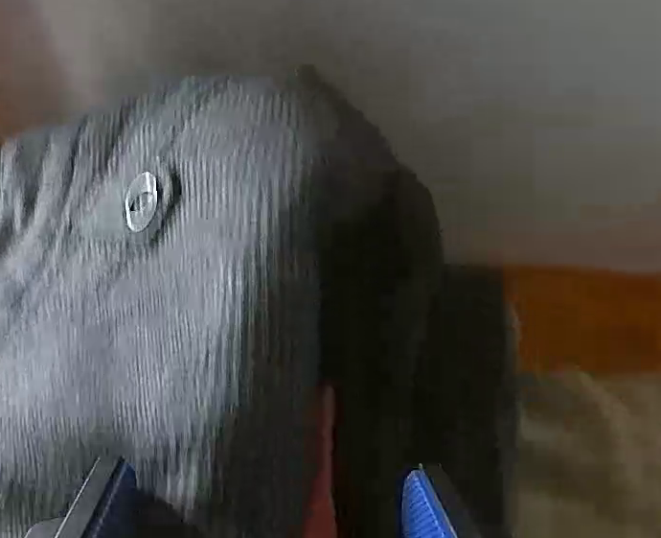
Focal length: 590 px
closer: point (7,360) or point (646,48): Point (7,360)
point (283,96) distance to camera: 22 cm
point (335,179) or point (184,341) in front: Point (184,341)
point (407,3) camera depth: 28 cm
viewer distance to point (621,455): 27 cm
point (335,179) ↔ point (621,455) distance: 20 cm
